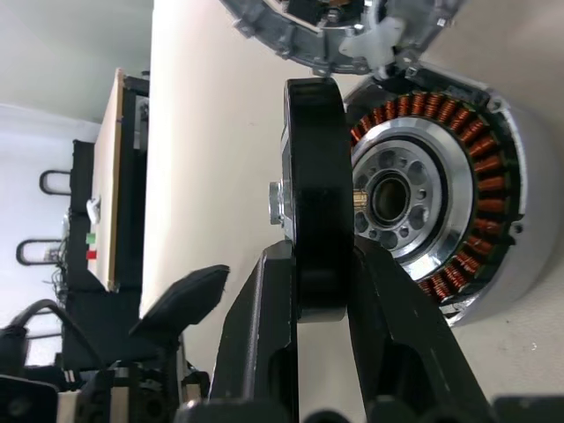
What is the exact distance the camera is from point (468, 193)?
102 mm

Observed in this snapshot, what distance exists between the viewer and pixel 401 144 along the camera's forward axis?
0.123 meters

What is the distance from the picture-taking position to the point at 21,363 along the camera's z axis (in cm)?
16.2

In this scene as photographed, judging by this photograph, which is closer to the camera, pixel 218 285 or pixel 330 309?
pixel 330 309

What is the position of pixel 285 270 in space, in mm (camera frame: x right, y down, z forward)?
(2, 13, 77)

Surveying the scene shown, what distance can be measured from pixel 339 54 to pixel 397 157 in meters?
0.043

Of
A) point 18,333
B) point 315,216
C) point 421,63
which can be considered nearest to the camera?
point 315,216

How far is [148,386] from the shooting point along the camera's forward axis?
17.8 cm

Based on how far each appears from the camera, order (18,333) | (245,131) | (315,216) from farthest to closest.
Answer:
(245,131)
(18,333)
(315,216)

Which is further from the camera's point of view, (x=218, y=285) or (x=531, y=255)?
(x=218, y=285)

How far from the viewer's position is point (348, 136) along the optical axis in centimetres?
8.6

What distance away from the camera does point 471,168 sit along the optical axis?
10.2cm

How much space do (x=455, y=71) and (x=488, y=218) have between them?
64 millimetres

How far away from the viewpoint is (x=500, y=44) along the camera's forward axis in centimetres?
11.7

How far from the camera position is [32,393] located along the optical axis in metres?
0.151

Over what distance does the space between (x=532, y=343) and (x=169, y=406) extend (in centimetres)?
16.4

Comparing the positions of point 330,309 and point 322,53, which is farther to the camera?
point 322,53

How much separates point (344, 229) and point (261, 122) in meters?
0.187

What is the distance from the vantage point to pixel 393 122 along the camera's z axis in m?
0.128

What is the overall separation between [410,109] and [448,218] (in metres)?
0.042

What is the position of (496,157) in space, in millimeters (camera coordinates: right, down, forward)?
(62, -15, 97)

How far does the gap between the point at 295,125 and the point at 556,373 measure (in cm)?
10.1

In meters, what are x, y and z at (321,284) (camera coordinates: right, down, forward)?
(0.011, 0.018, 0.087)
